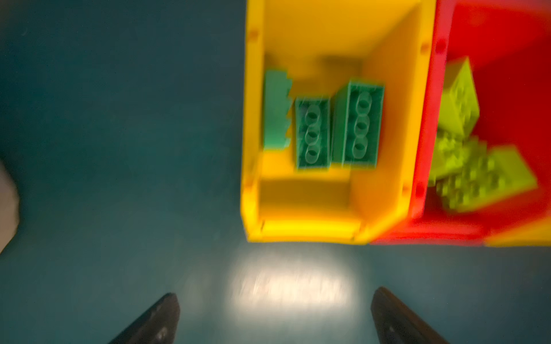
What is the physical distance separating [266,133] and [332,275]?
0.178 meters

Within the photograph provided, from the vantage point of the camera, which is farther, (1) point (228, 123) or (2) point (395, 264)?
(2) point (395, 264)

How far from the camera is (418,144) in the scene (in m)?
0.136

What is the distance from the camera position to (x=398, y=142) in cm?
14.2

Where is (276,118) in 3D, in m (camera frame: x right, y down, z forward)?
(0.003, -0.053, 0.171)

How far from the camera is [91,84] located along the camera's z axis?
0.192 meters

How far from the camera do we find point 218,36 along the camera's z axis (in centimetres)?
19.2

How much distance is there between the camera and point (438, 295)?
247mm

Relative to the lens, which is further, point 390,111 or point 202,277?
point 202,277

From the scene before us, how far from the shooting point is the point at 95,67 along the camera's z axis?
7.49 inches

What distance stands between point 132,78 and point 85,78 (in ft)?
0.149

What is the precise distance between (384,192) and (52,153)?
0.323 meters

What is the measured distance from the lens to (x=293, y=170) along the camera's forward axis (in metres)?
0.212

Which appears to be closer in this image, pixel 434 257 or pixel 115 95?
pixel 115 95

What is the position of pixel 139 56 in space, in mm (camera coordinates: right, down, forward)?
(-132, -117, 191)

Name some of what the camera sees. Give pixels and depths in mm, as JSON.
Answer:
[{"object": "dark green bricks", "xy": [312, 132], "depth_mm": 186}]

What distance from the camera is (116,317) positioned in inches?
8.96

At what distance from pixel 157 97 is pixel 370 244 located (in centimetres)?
28.2
